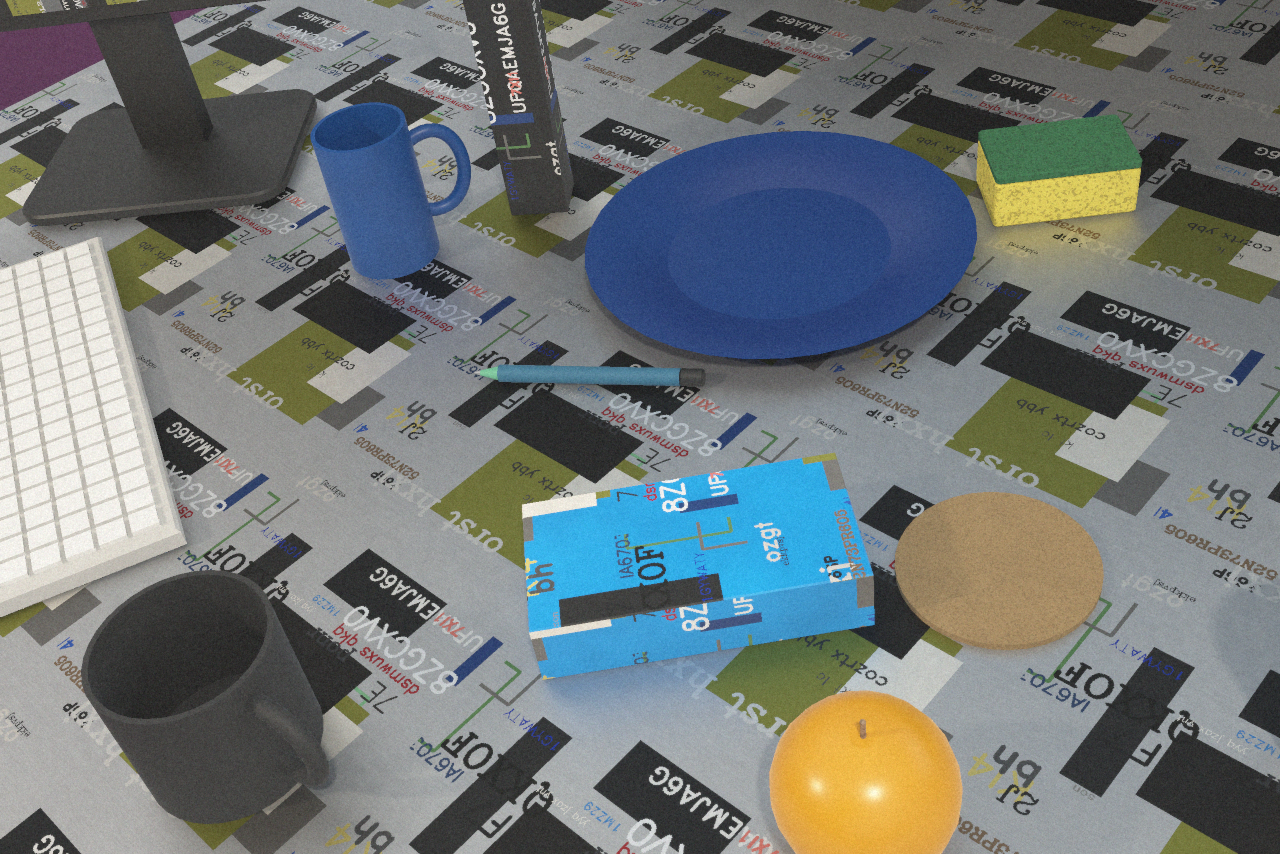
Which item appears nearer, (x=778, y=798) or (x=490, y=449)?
(x=778, y=798)

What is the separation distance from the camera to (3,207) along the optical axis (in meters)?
1.11

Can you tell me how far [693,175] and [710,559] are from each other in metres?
0.40

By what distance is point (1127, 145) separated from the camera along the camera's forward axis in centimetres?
90.0

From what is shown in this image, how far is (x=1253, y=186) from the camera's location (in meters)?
0.92

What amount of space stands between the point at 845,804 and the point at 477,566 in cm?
28.2

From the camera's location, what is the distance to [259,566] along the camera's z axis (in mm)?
772

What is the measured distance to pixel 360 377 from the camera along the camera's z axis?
888 millimetres

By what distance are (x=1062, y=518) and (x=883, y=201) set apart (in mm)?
313

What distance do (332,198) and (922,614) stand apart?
505 mm

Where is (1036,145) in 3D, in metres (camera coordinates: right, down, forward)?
(0.267, -0.190, 0.914)

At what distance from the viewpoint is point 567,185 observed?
3.287 feet

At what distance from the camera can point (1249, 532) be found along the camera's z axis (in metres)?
0.70

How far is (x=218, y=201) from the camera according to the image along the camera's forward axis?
106.3 cm

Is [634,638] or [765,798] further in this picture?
[634,638]

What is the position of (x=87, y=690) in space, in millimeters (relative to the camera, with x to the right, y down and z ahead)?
(-250, 119, 613)

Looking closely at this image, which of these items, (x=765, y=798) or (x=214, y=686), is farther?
(x=214, y=686)
